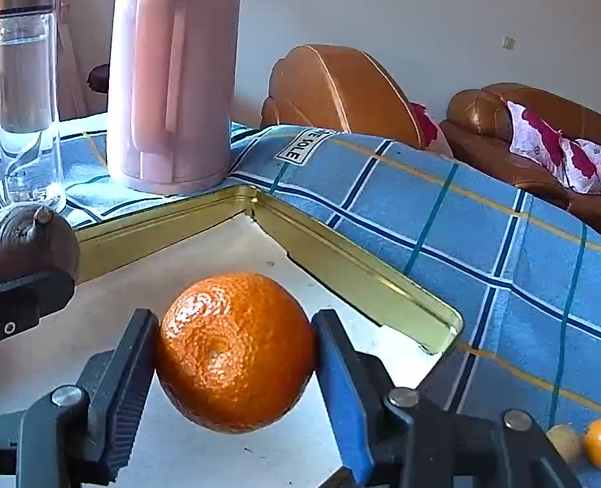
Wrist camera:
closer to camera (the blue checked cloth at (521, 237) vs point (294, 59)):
The blue checked cloth at (521, 237)
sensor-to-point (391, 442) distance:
6.8 cm
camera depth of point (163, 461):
15.8 cm
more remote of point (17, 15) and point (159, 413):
Point (17, 15)
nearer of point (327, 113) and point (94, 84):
Point (327, 113)
